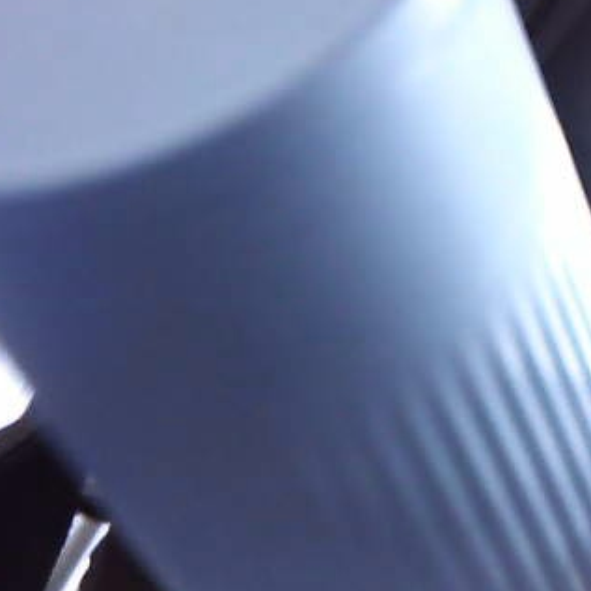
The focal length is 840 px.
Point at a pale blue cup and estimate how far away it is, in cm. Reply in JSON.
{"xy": [293, 276], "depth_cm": 7.4}
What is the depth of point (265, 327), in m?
0.08
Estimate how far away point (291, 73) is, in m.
0.07
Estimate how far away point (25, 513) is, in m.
0.10
